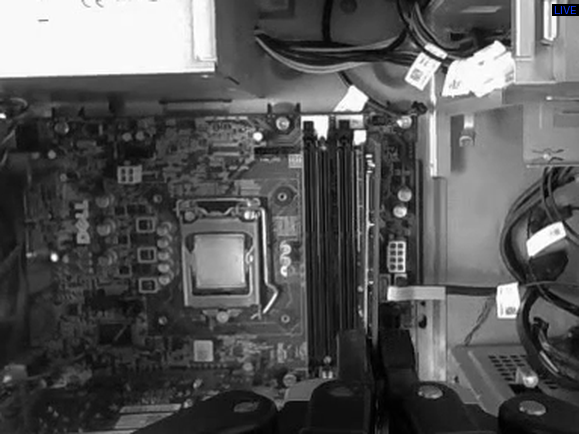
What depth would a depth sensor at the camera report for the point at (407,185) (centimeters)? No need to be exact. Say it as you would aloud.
thirty-six centimetres
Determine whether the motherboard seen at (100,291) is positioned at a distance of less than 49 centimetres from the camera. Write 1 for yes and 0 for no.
1
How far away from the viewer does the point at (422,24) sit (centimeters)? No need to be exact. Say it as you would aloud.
thirty-one centimetres
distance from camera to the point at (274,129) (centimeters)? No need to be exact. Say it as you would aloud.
thirty-six centimetres
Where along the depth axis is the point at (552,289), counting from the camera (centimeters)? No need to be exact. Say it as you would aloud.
thirty-six centimetres
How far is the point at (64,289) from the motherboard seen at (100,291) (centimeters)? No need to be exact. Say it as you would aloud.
two centimetres
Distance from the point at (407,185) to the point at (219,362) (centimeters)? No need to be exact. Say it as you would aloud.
sixteen centimetres
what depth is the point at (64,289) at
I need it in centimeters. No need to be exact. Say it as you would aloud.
thirty-eight centimetres
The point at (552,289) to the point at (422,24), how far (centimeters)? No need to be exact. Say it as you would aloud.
eighteen centimetres
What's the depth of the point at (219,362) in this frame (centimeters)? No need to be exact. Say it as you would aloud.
thirty-eight centimetres
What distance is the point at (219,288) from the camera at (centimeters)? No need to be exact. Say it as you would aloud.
thirty-seven centimetres
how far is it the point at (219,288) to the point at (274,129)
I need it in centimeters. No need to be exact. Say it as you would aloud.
ten centimetres
